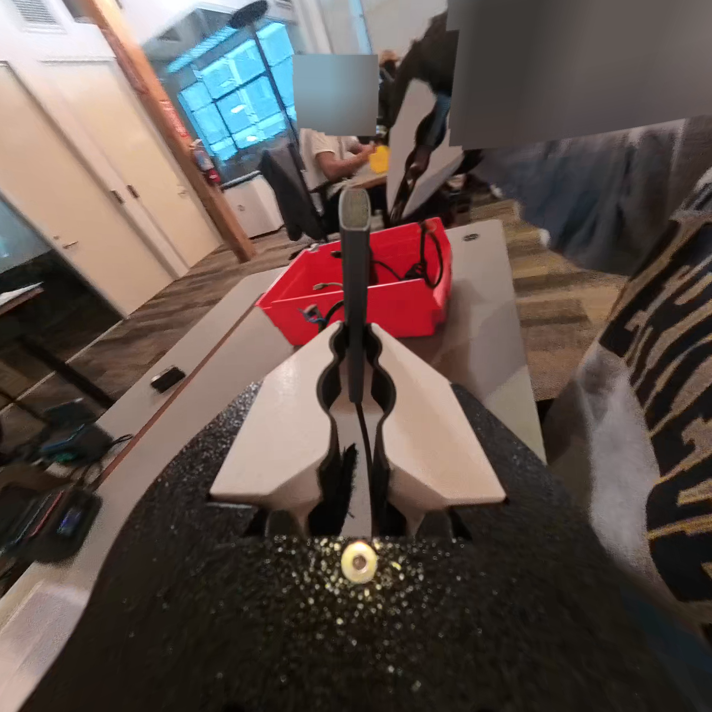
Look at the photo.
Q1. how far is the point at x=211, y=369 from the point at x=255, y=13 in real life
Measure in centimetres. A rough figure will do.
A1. 370cm

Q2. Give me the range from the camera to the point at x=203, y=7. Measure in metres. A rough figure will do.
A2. 3.46m

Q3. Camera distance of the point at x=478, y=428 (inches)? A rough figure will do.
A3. 3in

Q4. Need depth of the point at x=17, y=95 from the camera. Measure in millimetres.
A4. 2949mm

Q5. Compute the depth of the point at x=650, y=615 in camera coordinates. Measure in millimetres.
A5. 220mm

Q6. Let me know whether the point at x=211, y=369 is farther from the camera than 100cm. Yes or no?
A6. No

